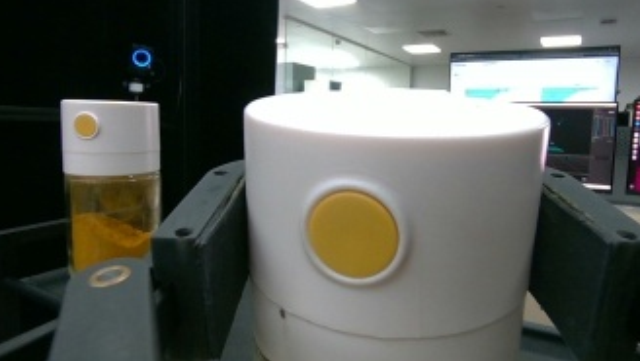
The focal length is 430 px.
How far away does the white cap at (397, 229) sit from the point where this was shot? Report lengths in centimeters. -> 6.7
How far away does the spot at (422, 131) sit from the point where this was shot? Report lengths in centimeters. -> 6.6
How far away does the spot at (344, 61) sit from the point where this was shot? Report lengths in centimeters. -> 529.3
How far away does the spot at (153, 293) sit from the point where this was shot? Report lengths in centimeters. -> 7.1
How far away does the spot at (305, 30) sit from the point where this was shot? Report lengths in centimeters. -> 493.3
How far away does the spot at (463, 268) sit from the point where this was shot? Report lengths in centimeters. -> 7.0
